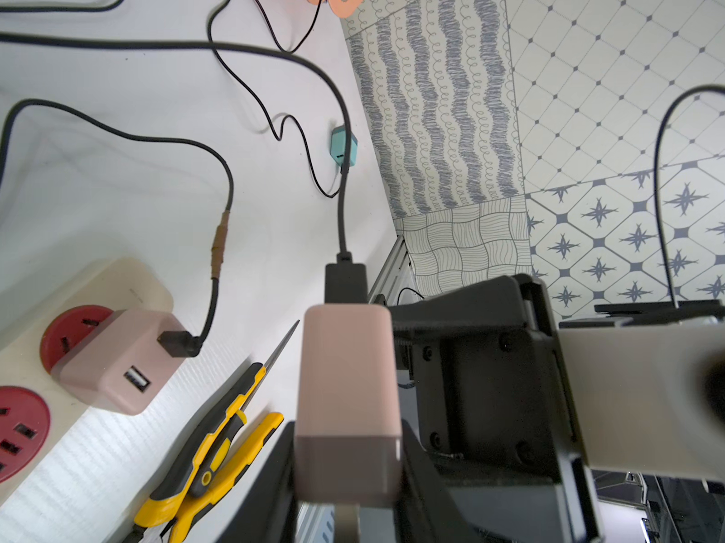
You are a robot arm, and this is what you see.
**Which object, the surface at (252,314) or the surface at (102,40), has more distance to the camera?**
the surface at (252,314)

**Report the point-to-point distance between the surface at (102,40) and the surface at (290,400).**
310 mm

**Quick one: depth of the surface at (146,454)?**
190 mm

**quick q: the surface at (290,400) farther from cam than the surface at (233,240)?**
yes

